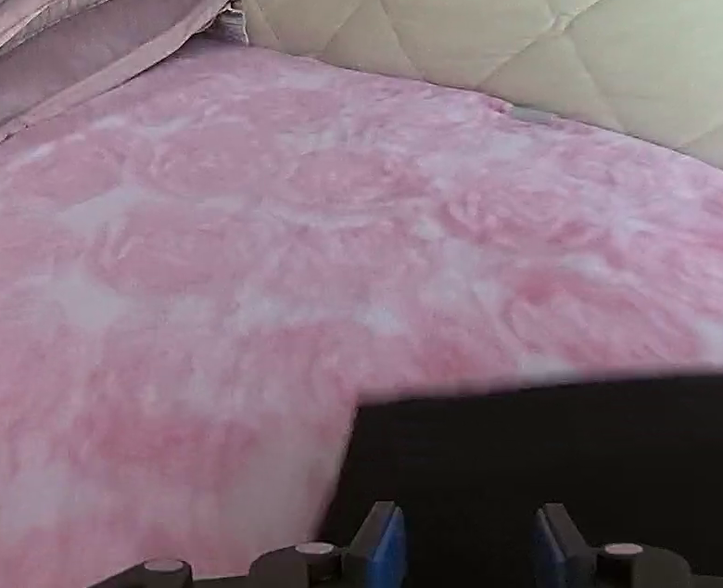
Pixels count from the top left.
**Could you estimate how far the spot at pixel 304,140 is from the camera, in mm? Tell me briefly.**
The distance between the lens and the spot at pixel 304,140 is 576mm.

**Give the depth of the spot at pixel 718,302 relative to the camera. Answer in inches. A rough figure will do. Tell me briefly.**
Relative to the camera, the spot at pixel 718,302 sits at a depth of 15in.

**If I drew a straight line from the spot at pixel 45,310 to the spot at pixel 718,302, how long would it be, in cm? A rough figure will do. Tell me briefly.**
The 3D distance between the spot at pixel 45,310 and the spot at pixel 718,302 comes to 40cm.

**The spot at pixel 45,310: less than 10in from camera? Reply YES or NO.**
NO

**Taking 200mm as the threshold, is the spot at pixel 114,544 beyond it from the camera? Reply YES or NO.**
YES

